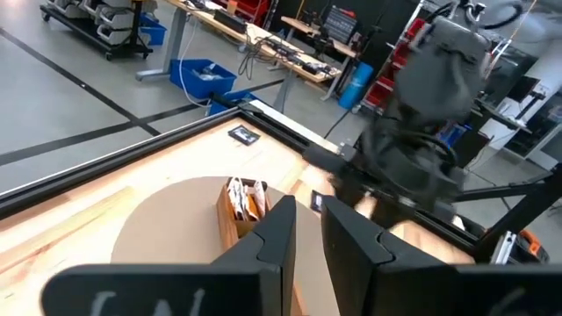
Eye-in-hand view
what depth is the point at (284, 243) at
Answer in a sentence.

The picture puts the point at (284, 243) at a depth of 0.07 m.

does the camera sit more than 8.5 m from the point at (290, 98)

no

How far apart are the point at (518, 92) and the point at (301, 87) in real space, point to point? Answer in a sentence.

The straight-line distance between the point at (518, 92) and the point at (301, 87) is 2.71 m.

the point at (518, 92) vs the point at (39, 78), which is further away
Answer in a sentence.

Between the point at (518, 92) and the point at (39, 78), the object deeper in the scene is the point at (518, 92).

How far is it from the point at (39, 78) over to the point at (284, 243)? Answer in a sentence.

The point at (284, 243) lies at a distance from the point at (39, 78) of about 2.65 m.

